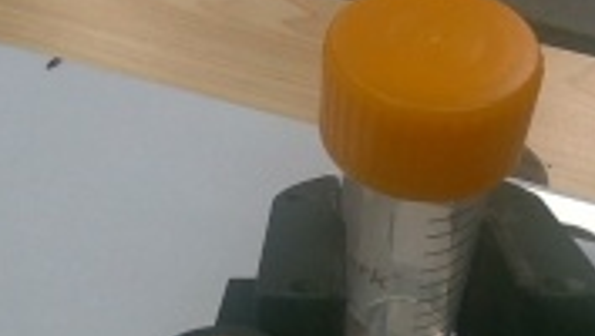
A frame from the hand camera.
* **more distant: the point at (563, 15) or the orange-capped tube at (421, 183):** The point at (563, 15).
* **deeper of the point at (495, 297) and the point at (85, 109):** The point at (85, 109).
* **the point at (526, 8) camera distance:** 1.483 metres.
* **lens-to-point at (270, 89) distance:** 0.289 metres.
